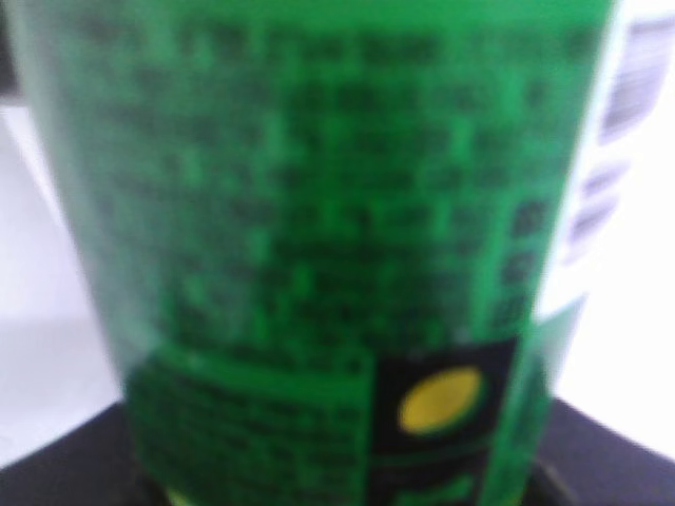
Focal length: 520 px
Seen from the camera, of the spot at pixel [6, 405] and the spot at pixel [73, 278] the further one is the spot at pixel [73, 278].
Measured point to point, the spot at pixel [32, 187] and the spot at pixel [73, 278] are 3 cm apart.
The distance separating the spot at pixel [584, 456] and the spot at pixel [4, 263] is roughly 14 cm.
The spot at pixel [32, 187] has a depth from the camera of 14 cm.
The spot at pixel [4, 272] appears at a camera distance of 13 cm.
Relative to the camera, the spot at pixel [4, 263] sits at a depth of 13 cm.
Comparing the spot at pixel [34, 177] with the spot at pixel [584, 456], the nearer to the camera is the spot at pixel [584, 456].
